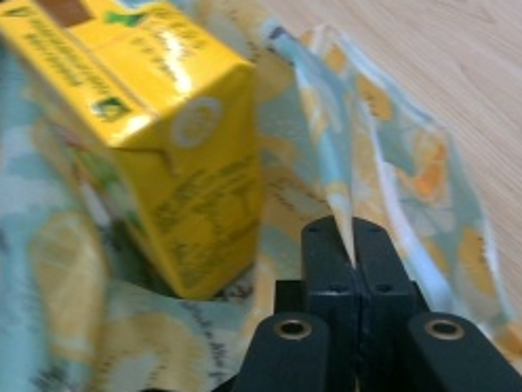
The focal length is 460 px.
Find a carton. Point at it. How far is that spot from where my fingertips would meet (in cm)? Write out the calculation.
Where the fingertips would meet: at (336, 251), depth ≈ 11.2 cm
Carton: at (161, 121), depth ≈ 10.5 cm
Ahead = object depth − fingertip depth = 10.5 − 11.2 = -0.7 cm
Right of the fingertips ≈ -4.1 cm
Down from the fingertips ≈ -3.0 cm
Total distance = √(ahead² + right² + down²) = √((-0.7)² + (-4.1)² + (-3.0)²) = 5.1 cm
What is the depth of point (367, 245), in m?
0.093
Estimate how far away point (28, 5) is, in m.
0.120
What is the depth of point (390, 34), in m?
0.285
